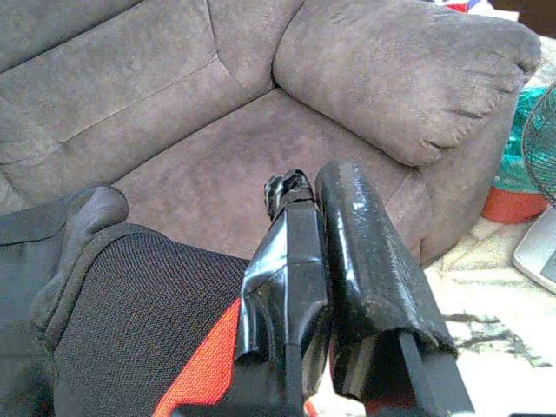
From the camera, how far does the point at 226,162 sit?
0.724 m

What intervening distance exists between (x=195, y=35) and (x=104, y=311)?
2.581 ft

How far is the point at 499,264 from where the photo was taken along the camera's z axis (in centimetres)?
85.8

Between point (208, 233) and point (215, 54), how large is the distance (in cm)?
44.3

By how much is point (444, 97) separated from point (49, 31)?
2.506 feet

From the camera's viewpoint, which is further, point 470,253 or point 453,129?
point 470,253

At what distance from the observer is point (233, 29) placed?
2.647 feet

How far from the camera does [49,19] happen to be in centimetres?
70.3

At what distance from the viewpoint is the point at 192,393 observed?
0.276ft

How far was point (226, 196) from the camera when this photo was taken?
655 millimetres

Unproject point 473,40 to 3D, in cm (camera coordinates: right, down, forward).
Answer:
(30.6, -25.7, 55.0)

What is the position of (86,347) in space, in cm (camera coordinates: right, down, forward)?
(-7.1, 5.4, 13.0)

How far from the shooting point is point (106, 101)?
30.13 inches

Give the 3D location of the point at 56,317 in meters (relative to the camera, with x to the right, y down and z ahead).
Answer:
(-0.093, 0.048, 0.147)

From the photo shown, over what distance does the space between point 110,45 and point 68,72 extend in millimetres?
105

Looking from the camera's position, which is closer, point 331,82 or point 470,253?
point 331,82

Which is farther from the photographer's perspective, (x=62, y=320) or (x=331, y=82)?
(x=331, y=82)

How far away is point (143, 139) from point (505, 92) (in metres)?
0.712

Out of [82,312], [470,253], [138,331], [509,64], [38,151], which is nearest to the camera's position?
[138,331]

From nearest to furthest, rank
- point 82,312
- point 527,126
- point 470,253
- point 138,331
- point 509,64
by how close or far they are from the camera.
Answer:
point 138,331 → point 82,312 → point 509,64 → point 527,126 → point 470,253

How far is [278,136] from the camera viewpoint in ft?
2.431

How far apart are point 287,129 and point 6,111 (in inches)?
23.28

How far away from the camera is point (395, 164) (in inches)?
24.26
